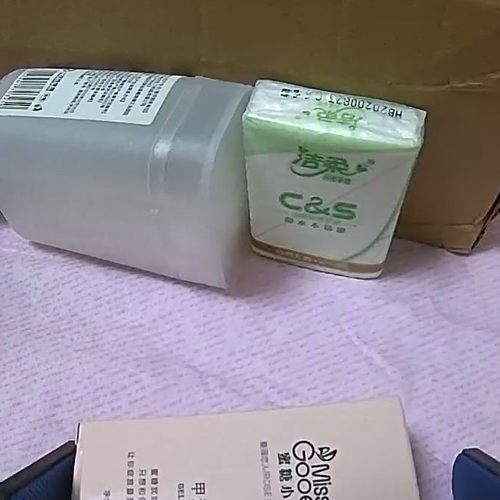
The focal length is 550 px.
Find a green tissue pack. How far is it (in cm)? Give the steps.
Position in the image: (331, 170)
Edge pixels: (244, 164), (405, 195)
Size in the image = √((405 − 244)² + (195 − 164)²) = 164 px
Actual size ≈ 4.4 cm
Depth = focal length × actual size / size in the image = 550 × 4.4 / 164 = 14.8 cm
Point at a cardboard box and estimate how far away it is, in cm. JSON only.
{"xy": [161, 22], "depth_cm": 13.3}
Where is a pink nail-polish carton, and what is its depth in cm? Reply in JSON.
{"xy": [249, 494], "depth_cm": 11.8}
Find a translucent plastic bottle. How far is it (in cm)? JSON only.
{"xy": [116, 170], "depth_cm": 13.8}
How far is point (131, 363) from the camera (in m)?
0.17
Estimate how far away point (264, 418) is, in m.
0.13
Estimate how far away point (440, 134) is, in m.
0.14
